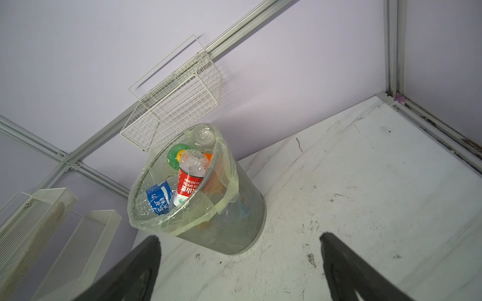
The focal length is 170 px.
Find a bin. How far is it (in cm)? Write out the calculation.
Position in the image: (218, 220)
Edge pixels: (187, 240), (219, 132)
Size in the image = √((219 - 187)² + (240 - 132)²) = 113 px
Actual size ≈ 23.2 cm
Distance from the camera = focal length × actual size / size in the image = 170 × 23.2 / 113 = 34.9 cm
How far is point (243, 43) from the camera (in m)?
0.468
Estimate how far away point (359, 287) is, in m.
0.065
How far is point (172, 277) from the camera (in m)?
0.559
